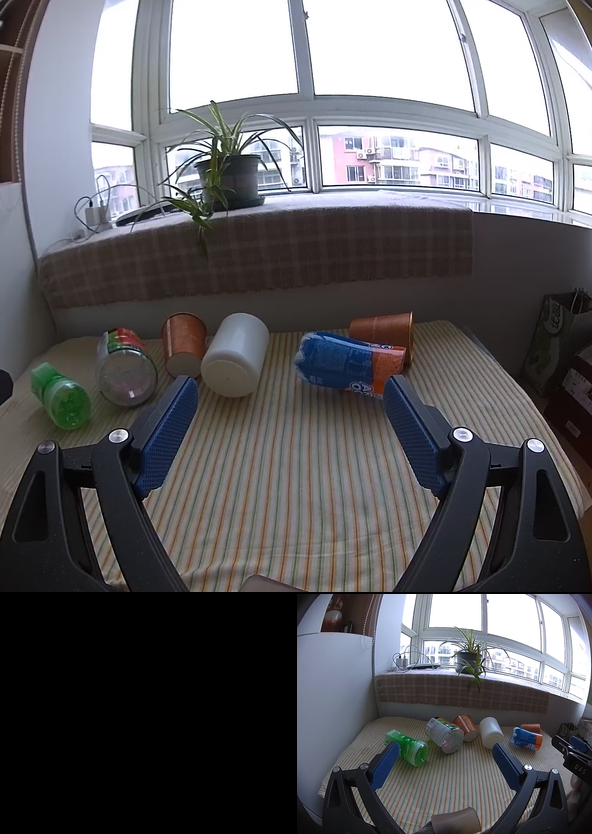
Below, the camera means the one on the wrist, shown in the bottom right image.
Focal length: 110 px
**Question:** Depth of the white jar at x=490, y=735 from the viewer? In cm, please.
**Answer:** 30.3 centimeters.

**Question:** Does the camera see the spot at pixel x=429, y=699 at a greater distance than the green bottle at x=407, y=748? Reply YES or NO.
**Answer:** YES.

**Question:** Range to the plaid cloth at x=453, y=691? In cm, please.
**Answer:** 45.8 centimeters.

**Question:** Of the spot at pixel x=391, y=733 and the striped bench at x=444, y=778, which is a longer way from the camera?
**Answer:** The spot at pixel x=391, y=733.

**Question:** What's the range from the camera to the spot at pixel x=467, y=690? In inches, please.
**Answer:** 17.8 inches.

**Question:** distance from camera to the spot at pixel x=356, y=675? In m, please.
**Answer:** 0.331 meters.

